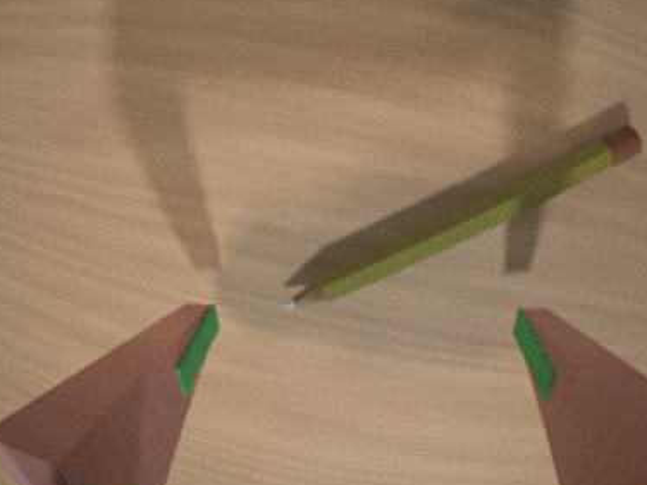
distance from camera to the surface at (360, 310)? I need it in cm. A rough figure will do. 13
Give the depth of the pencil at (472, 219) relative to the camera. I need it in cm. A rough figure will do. 11
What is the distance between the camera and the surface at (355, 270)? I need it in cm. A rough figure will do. 12
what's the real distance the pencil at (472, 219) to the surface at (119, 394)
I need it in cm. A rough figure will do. 9
